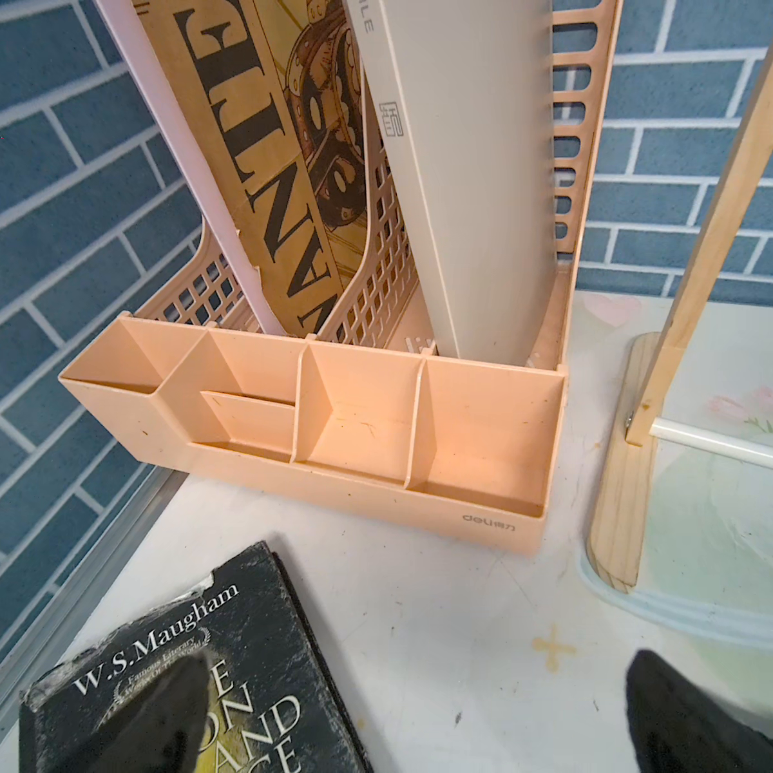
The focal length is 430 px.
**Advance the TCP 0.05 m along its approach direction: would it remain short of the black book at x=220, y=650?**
yes

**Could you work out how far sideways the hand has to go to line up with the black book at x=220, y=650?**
left 0.113 m

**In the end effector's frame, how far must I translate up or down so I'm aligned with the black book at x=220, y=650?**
down 0.141 m

